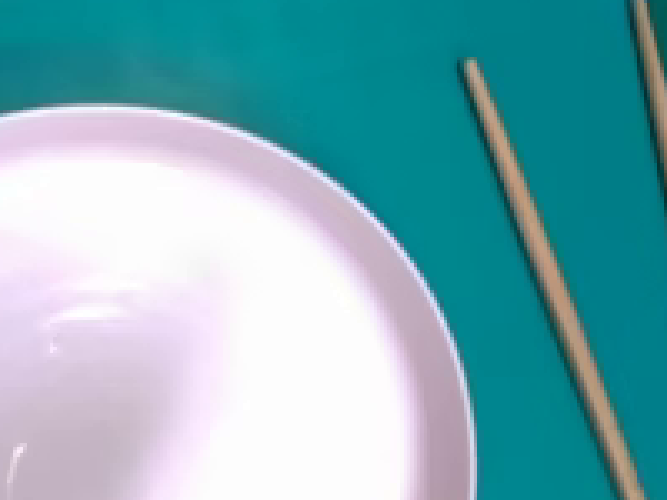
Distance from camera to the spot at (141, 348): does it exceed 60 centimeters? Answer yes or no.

No.

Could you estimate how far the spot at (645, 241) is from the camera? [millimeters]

It's about 331 millimeters away.

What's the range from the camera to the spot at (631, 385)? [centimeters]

Somewhere near 33.0 centimeters.

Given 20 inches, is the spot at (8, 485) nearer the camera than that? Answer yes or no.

Yes.

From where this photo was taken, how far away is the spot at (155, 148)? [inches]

Around 10.5 inches.

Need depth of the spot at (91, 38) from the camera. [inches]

10.9 inches.

